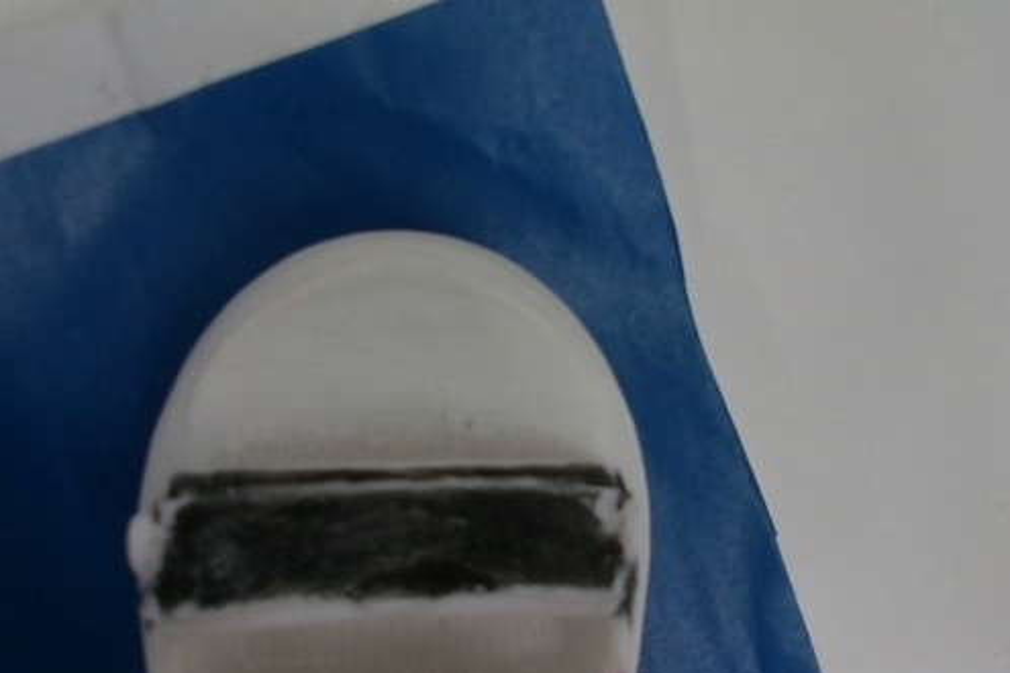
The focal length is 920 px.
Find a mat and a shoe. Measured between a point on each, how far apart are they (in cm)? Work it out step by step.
Mat: at (56, 306), depth ≈ 11.7 cm
Shoe: at (392, 368), depth ≈ 10.2 cm
Offset in the image plane ≈ 4.6 cm
Depth offset = 11.7 - 10.2 = 1.5 cm
Distance = √(offset in the image plane² + depth offset²) = √(4.6² + 1.5²) = 4.8 cm
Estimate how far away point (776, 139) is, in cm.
12.8
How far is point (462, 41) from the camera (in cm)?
12.0
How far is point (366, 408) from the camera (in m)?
0.10
